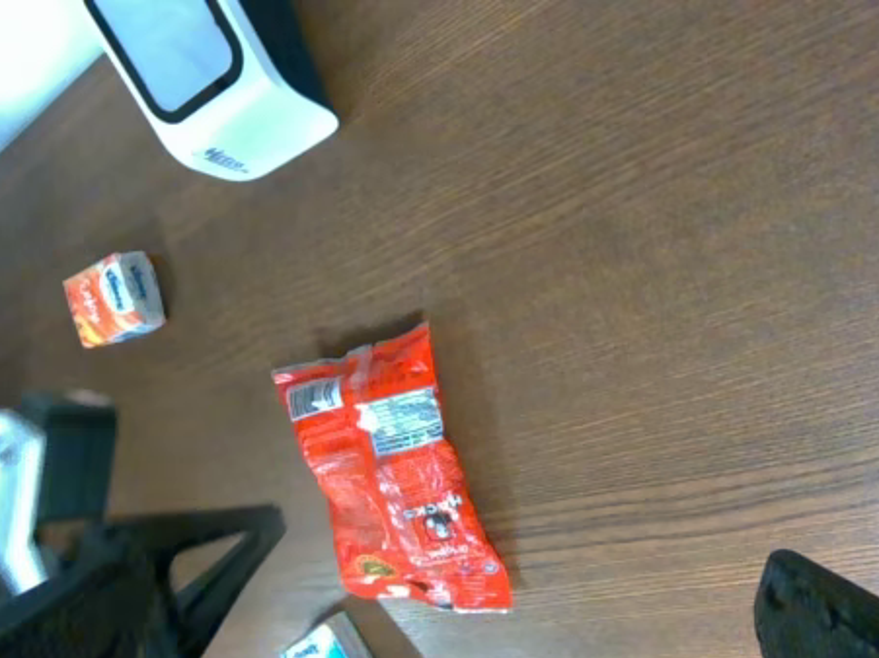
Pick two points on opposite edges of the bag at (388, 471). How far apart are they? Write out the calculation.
True span ≈ 15.6 cm
Edge pixels: (351, 353), (430, 601)
Span in pixels = √((430 − 351)² + (601 − 353)²) = 260 px
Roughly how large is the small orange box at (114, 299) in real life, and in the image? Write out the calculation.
True span ≈ 5.7 cm
Edge pixels: (102, 259), (126, 337)
Span in pixels = √((126 − 102)² + (337 − 259)²) = 82 px
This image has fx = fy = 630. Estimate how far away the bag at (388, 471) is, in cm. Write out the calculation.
Depth = focal length × true span / span in pixels = 630 × 15.6 / 260 = 37.8 cm
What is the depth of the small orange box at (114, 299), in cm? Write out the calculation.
Depth = focal length × true span / span in pixels = 630 × 5.7 / 82 = 43.8 cm
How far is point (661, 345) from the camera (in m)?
0.310
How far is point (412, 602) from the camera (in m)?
0.403
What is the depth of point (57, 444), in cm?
21.7
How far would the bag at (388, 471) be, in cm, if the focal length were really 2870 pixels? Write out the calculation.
Depth = focal length × true span / span in pixels = 2870 × 15.6 / 260 = 172.2 cm
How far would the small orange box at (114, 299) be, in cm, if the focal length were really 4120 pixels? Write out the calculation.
Depth = focal length × true span / span in pixels = 4120 × 5.7 / 82 = 286.4 cm
